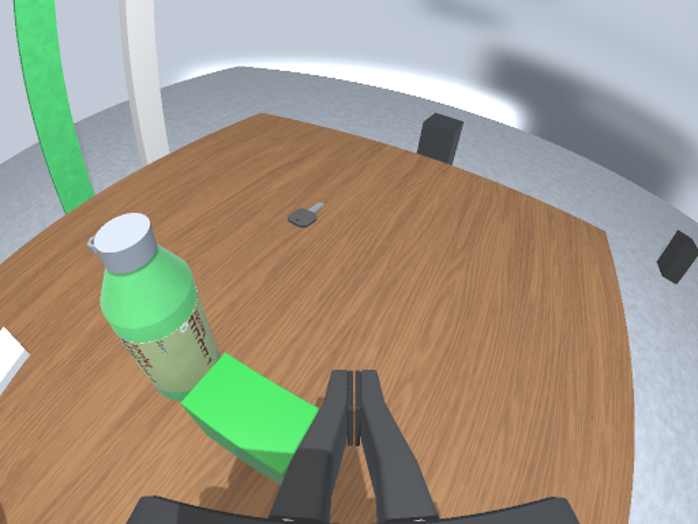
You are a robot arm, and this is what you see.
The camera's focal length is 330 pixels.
[INFO] depth order the key near (304, 216) vs the block near (250, 415) - farther: the key
[INFO] the point at (389, 363) z distance from camera: 24 cm
[INFO] more remote of the point at (359, 217) and the bottle near (154, 306): the point at (359, 217)
